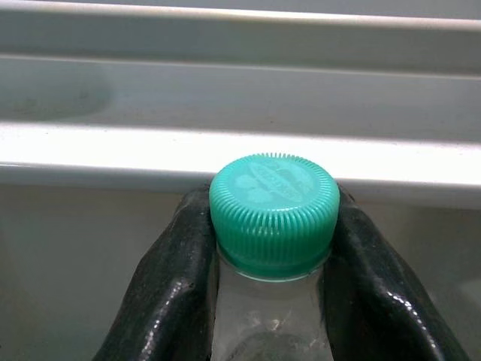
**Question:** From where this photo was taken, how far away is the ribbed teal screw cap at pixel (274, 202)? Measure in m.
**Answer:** 0.067 metres.

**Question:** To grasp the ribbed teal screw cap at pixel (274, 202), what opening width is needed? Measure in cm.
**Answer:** 2.9 centimetres.

